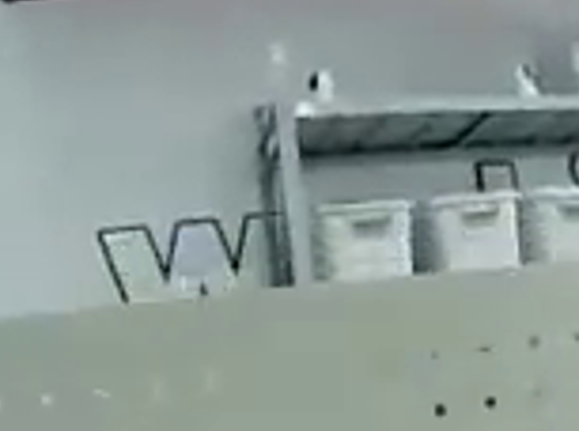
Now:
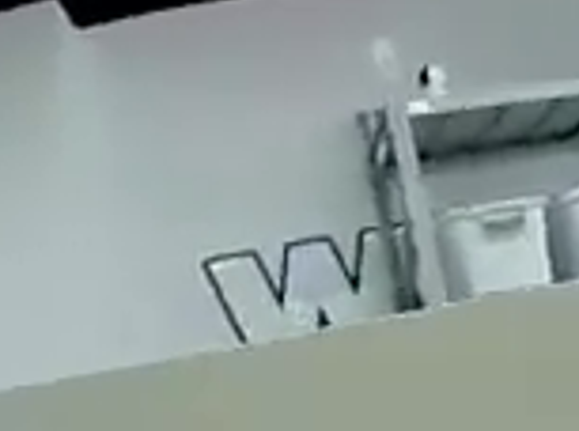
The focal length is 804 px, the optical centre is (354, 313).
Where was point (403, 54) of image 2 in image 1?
[295, 59]
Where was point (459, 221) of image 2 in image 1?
[331, 217]
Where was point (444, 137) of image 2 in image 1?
[333, 138]
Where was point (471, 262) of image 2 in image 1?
[338, 256]
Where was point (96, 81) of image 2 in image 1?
[17, 54]
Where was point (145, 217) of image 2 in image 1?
[49, 187]
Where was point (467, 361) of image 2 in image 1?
[170, 324]
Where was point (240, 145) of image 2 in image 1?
[143, 127]
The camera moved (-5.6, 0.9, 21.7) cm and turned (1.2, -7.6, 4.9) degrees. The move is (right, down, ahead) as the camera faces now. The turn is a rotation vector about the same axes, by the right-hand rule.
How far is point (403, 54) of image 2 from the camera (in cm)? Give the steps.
Same point in image 1: (295, 59)
Lens distortion: too large to triangulate
Estimated depth ≈ 281.7 cm
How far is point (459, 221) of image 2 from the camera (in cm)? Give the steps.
Same point in image 1: (331, 217)
Lens distortion: small
Without the rotation = (331, 217) rotated by (-1.2, 7.6, -4.9) degrees = (430, 231)
Disparity in x = 430 - 459 = -29 px
Pixels from centre = 430 - 354 = 76 px
Depth = (focal length * move right - pixels from centre * move ahead) / disparity = (804 * (-5.6) - 76 * 21.7) / (-29) = (-4502.4 - 1649.2) / (-29) = -6151.6 / (-29) = 212.1 cm
